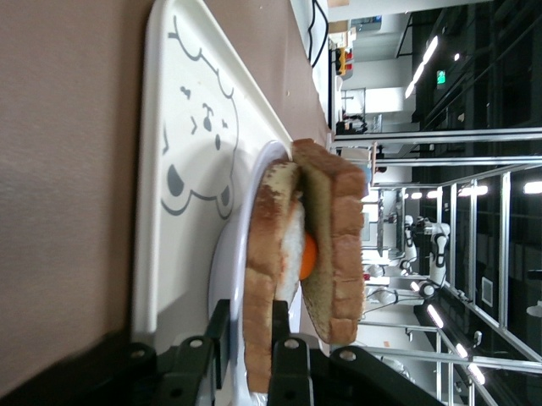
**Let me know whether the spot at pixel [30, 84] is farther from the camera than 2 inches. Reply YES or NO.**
YES

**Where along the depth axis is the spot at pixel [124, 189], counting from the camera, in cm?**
Around 13.5 centimeters

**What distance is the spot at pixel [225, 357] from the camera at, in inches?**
Around 5.6 inches

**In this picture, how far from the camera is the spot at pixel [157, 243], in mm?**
Around 142 millimeters

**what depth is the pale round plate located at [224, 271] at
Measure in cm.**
Around 20.5 centimeters

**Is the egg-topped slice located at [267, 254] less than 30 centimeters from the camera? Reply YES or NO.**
YES

